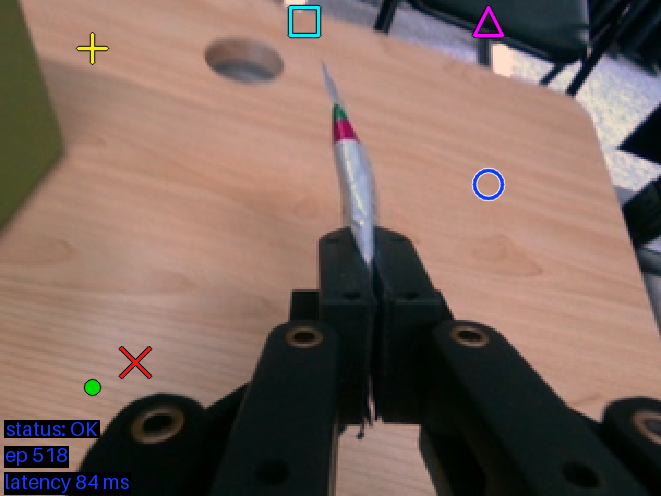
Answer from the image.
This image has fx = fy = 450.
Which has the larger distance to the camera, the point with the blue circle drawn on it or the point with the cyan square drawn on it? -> the point with the cyan square drawn on it
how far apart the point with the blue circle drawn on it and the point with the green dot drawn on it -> 0.230 m
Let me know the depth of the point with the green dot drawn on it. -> 0.154 m
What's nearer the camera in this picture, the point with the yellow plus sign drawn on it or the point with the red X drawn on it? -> the point with the red X drawn on it
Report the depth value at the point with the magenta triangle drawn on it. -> 0.851 m
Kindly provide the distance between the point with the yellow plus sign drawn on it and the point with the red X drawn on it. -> 0.200 m
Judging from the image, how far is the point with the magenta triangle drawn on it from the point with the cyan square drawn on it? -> 0.660 m
